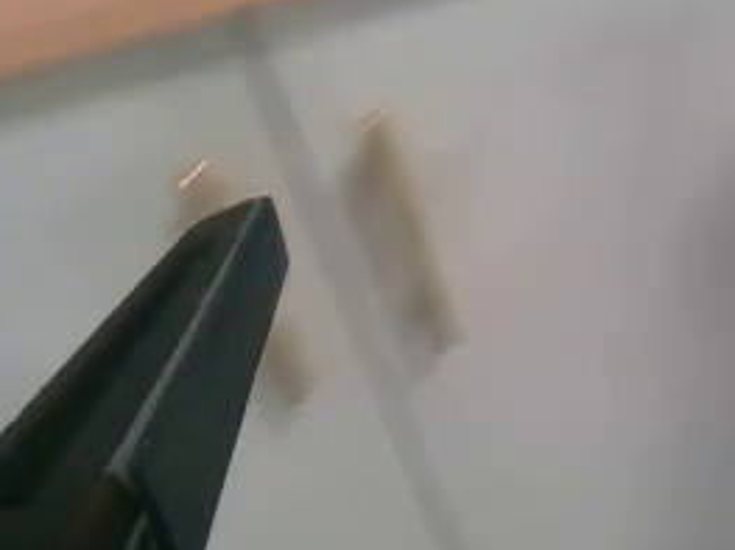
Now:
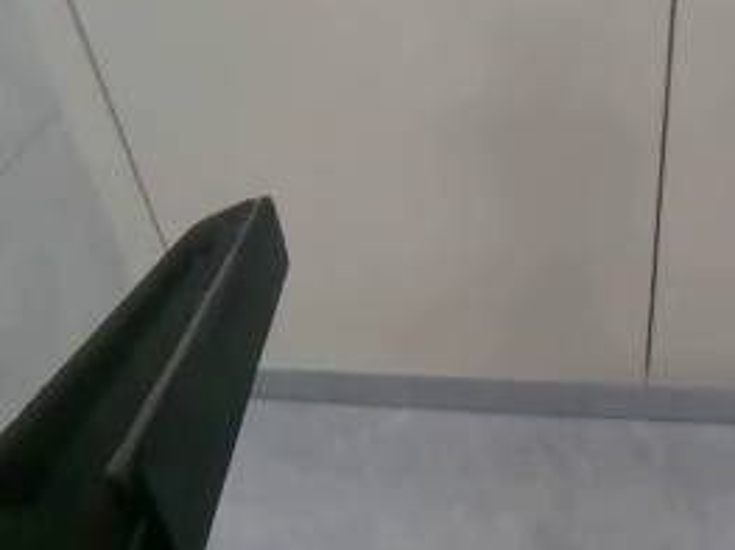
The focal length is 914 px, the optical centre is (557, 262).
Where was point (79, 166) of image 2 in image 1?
out of view
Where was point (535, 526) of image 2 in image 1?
out of view
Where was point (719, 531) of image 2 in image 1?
out of view
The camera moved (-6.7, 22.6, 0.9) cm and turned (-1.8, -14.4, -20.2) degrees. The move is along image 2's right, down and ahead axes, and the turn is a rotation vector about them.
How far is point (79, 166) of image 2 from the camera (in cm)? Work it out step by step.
Match in image 1: out of view, so can't triangulate
Depth: about 64.8 cm
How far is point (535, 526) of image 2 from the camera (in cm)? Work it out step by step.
Match in image 1: out of view, so can't triangulate
Depth: about 81.4 cm
